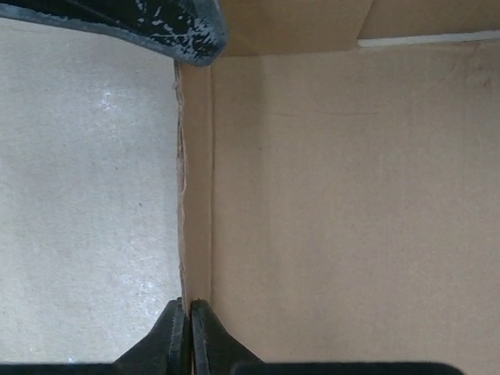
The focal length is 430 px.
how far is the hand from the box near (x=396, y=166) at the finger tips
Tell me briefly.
9.3 cm away.
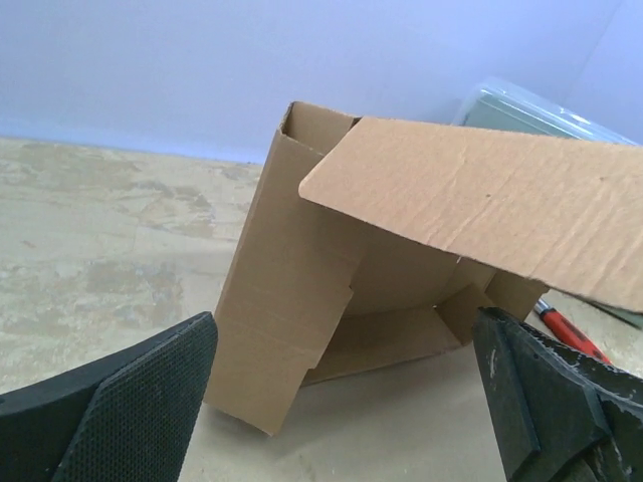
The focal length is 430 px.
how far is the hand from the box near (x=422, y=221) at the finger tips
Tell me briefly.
4.0 cm away.
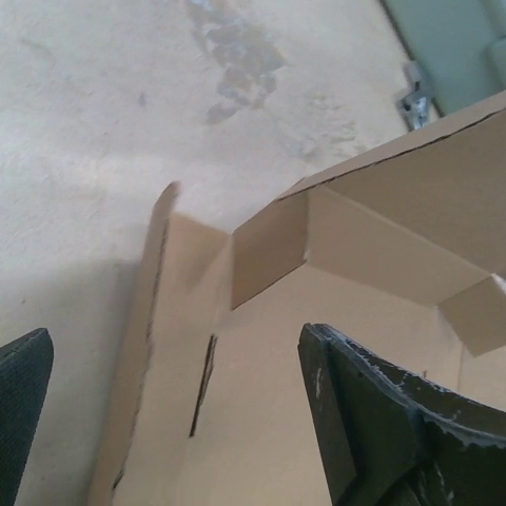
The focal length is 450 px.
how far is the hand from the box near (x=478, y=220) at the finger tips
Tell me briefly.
22.6 cm away.
